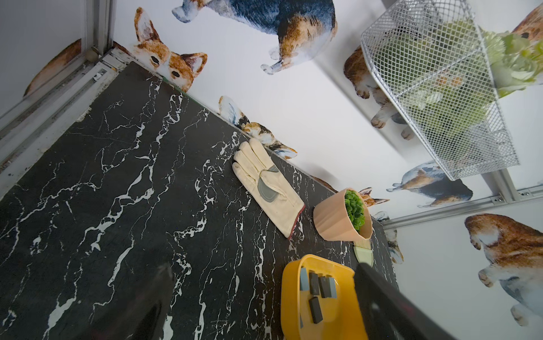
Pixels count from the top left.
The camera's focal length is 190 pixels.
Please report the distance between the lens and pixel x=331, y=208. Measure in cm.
Maybe 52.4 cm.

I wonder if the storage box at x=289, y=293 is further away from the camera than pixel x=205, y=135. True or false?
false

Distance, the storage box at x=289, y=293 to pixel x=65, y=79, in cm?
~57.0 cm

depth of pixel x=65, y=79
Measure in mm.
Looks like 346 mm.

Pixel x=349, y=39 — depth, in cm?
36.7 cm, roughly.

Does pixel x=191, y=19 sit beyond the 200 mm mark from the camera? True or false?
true

